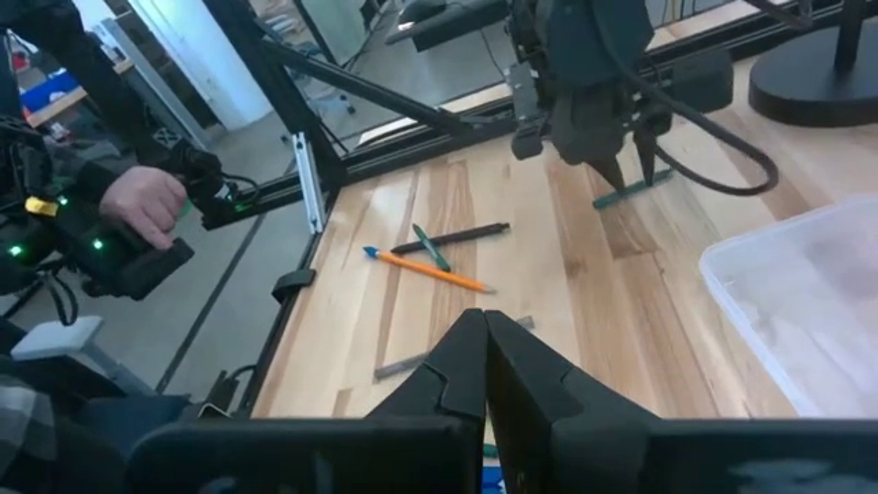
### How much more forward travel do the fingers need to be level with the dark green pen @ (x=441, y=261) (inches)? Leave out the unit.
13.9

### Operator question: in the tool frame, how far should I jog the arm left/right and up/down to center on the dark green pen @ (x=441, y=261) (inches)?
left by 0.4, then down by 4.9

